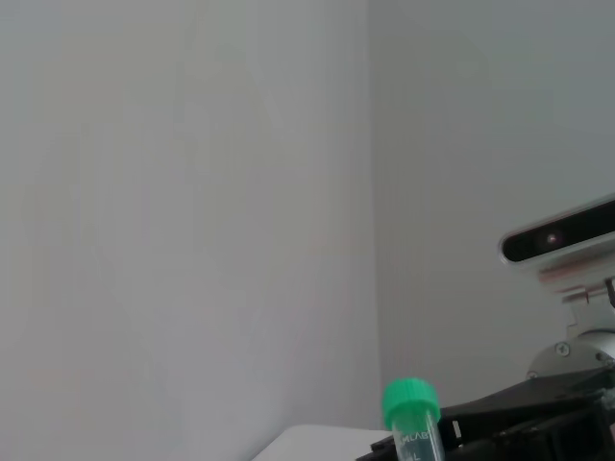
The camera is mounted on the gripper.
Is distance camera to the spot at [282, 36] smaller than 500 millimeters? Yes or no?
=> no
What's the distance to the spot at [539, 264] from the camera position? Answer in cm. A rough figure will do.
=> 22 centimeters
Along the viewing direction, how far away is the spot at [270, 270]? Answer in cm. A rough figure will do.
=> 72 centimeters
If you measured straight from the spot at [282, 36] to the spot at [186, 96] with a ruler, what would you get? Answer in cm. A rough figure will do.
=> 23 centimeters
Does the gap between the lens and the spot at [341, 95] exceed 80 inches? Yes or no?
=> no
